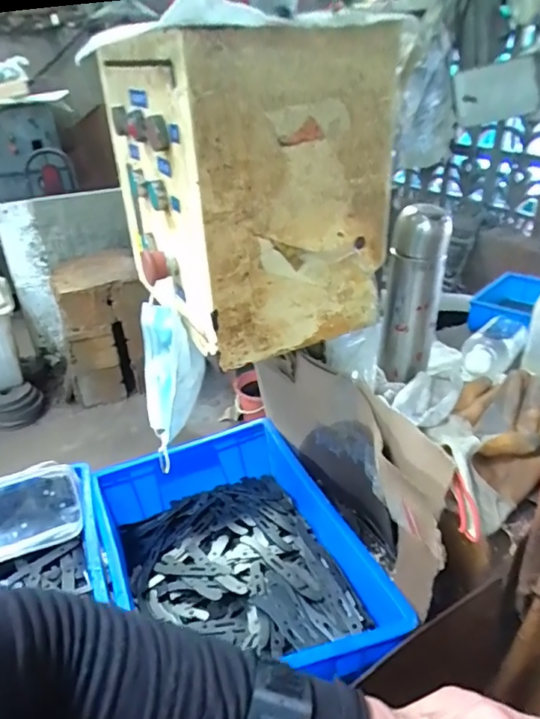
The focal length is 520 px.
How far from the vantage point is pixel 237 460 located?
87.0cm

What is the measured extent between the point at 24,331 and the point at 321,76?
2.32 m

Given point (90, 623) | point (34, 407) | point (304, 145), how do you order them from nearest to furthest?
point (90, 623) → point (304, 145) → point (34, 407)

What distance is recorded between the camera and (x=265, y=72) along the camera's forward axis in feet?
1.39

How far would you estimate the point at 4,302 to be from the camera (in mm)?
2022

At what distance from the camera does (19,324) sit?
2.41 metres

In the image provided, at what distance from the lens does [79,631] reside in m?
0.28

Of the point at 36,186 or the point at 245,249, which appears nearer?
the point at 245,249

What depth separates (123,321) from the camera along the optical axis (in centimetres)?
210.7

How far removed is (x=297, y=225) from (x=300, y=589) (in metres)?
0.46

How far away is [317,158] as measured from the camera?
0.46 metres

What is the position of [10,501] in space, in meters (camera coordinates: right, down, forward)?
(-0.375, 0.205, 0.747)

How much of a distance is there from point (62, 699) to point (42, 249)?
85.05 inches

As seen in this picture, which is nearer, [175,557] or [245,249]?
[245,249]

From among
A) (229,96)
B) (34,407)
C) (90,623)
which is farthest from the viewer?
(34,407)

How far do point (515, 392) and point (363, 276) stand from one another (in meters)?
0.21

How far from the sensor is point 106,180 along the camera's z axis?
2.17 metres

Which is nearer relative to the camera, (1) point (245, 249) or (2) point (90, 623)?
(2) point (90, 623)

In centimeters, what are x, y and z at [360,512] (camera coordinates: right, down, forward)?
(13.2, 22.4, 75.6)

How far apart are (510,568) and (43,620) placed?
17.20 inches

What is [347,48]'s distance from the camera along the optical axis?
1.404 ft

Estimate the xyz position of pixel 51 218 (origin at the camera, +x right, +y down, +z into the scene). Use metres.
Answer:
(-1.029, -0.666, 2.442)

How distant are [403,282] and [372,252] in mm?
110
